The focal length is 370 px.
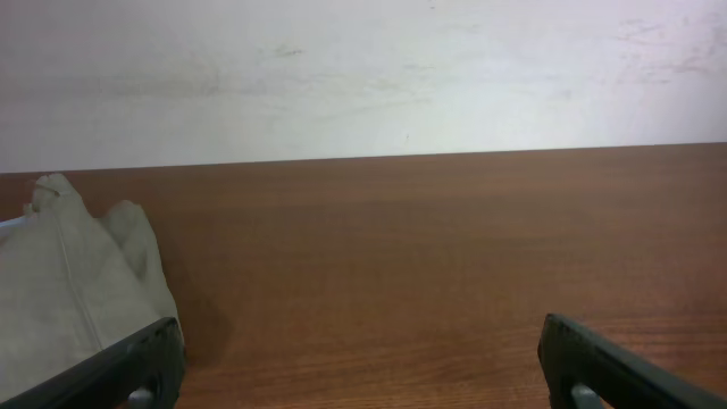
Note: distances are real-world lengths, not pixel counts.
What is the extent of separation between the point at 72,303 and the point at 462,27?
566 mm

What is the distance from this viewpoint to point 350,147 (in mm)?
620

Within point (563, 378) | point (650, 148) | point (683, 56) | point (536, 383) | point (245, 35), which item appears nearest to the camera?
point (563, 378)

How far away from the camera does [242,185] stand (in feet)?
1.80

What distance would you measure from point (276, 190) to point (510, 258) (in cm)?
32.5

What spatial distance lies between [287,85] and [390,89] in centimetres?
15.8

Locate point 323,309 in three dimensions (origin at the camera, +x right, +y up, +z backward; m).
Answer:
(-0.038, -0.094, -0.334)

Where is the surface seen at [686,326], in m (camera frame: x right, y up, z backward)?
(0.274, -0.103, -0.311)

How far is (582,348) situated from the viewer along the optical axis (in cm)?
7.7

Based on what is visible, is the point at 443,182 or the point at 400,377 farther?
the point at 443,182

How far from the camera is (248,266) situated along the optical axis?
1.268 ft

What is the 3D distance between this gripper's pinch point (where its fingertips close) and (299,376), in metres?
0.21

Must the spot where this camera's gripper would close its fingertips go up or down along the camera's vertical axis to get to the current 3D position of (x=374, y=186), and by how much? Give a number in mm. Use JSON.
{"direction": "up", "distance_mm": 61}

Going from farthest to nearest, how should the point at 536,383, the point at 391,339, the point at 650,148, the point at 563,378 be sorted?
the point at 650,148
the point at 391,339
the point at 536,383
the point at 563,378

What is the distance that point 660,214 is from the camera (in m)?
0.47

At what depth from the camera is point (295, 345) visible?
0.30 metres

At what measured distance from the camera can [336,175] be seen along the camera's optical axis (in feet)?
1.88

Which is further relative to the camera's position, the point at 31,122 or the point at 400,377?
the point at 31,122

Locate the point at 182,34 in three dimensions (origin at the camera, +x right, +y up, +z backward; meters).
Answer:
(-0.256, 0.239, -0.511)

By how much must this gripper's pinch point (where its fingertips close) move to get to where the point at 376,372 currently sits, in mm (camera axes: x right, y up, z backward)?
(9, -92, -182)

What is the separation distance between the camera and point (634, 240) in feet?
1.38

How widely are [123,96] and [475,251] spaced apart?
1.778 feet

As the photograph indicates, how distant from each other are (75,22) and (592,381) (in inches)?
26.18

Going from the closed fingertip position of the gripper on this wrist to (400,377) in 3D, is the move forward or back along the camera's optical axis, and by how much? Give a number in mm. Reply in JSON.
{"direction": "forward", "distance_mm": 177}

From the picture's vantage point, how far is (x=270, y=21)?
517 millimetres

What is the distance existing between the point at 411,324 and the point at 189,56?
479 mm

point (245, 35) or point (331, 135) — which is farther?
point (331, 135)
